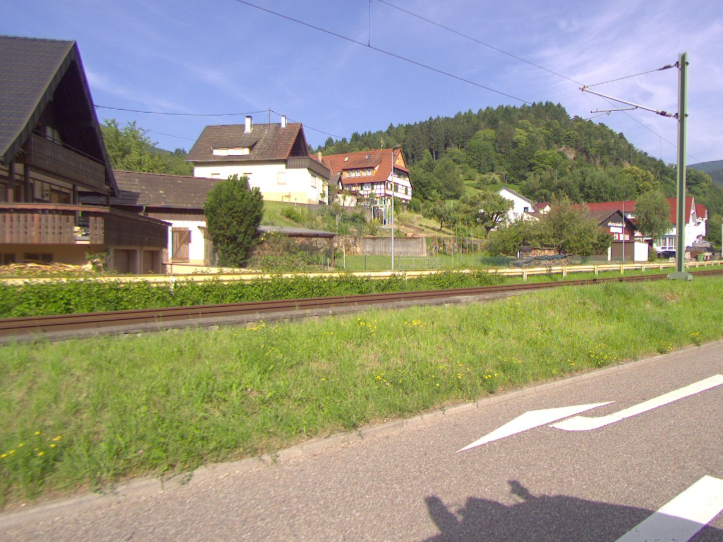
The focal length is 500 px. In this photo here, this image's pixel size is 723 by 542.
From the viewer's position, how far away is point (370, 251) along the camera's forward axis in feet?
140

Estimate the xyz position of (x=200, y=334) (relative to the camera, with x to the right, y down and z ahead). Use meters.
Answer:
(-1.75, 0.66, 5.63)

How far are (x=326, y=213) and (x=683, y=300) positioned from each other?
3475 centimetres

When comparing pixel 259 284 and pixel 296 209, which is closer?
pixel 259 284

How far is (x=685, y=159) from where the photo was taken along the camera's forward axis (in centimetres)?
1553

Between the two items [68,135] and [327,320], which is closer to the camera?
[327,320]

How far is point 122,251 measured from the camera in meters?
21.2

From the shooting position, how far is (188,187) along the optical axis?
3112 centimetres

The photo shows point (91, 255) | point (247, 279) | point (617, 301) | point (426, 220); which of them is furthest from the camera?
point (426, 220)

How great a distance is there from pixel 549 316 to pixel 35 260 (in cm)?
1746

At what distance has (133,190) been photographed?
29162 millimetres

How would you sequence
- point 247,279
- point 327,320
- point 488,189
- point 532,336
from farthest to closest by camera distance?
point 488,189 > point 247,279 > point 532,336 > point 327,320

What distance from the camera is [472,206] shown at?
6314cm

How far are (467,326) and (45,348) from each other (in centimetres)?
502

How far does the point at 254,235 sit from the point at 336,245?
6.23m

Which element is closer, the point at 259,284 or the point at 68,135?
the point at 259,284

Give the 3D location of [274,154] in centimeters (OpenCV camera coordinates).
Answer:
(-979, -1288, 5745)

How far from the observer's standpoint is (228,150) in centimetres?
5885

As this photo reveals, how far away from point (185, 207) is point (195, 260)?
3.09 meters

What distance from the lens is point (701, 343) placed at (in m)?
8.52

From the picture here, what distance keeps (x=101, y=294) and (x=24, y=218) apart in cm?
755

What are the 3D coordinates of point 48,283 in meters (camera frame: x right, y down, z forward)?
(-6.72, 0.24, 11.33)

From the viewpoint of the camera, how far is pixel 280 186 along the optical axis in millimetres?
57680
